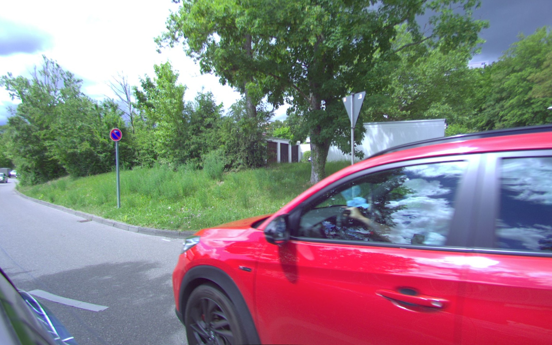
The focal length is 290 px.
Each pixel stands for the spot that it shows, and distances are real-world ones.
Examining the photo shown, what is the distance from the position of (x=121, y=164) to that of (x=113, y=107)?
199 inches

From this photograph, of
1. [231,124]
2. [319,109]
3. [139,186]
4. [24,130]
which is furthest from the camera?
[24,130]

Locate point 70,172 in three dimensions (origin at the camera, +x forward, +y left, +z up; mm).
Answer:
(24013, 16875, -101)

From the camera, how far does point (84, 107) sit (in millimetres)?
24183

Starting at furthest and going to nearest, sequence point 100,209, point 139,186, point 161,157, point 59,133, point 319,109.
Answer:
point 59,133
point 161,157
point 139,186
point 100,209
point 319,109

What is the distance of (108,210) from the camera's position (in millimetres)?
10254

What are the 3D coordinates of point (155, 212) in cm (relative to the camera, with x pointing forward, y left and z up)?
(898, 364, -124)

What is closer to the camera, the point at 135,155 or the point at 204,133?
the point at 204,133

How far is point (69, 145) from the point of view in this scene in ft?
73.2

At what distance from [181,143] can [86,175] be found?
11.2 meters

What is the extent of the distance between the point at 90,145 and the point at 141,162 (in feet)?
13.0

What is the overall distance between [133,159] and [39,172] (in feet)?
36.2

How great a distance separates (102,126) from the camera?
2287 centimetres

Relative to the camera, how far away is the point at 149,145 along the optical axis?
21.7 metres

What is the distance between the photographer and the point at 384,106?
886cm

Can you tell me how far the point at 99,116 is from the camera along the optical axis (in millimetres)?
22575

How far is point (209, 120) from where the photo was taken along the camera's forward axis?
14.9 metres

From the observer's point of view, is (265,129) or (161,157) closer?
(265,129)

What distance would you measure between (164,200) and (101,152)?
1468 cm

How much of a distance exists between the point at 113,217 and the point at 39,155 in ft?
77.4

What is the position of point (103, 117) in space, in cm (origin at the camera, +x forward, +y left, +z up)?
(2473, 1446, 456)

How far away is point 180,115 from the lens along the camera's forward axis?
1629cm

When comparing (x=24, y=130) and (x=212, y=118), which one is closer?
(x=212, y=118)
